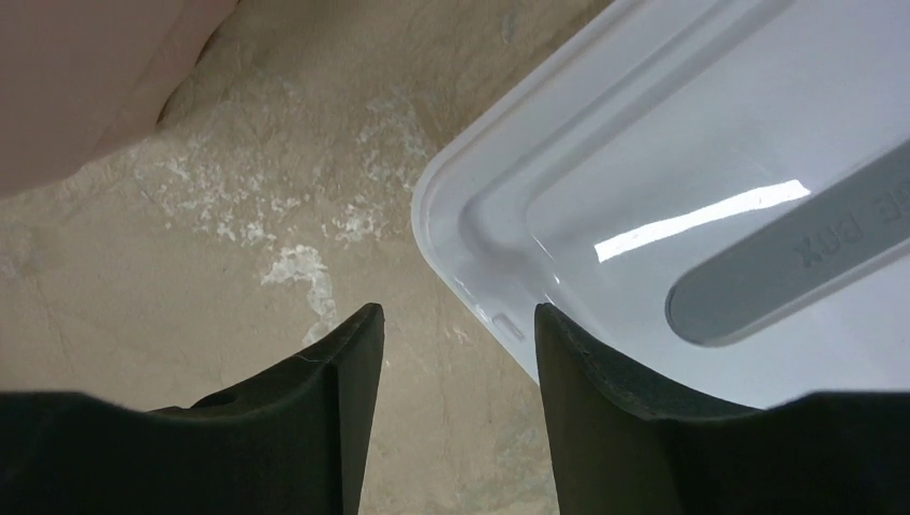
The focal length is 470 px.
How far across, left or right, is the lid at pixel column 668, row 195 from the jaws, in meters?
Estimate: 0.07 meters to the right.
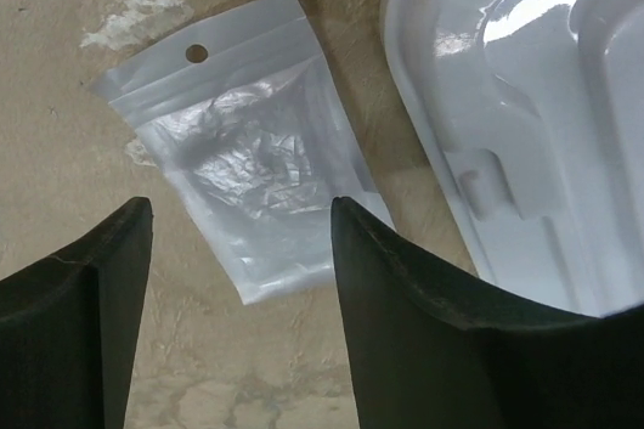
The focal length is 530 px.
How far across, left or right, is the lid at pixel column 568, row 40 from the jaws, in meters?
Estimate: 0.07 meters to the right.
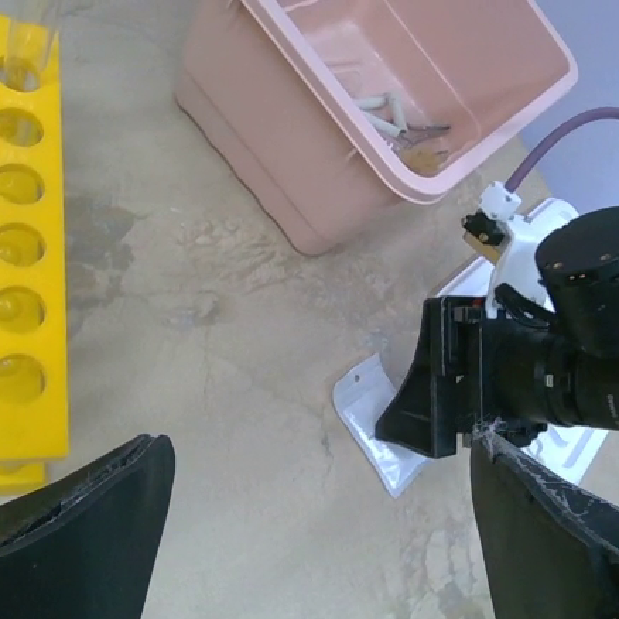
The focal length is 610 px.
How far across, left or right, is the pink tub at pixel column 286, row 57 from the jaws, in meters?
Estimate: 0.03 meters to the left.
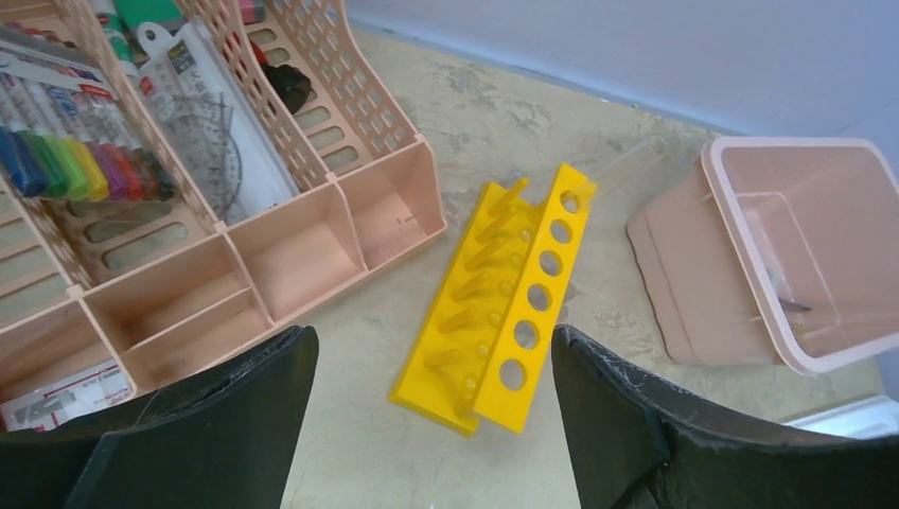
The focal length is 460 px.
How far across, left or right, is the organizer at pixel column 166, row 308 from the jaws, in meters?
Estimate: 0.20 meters to the left.
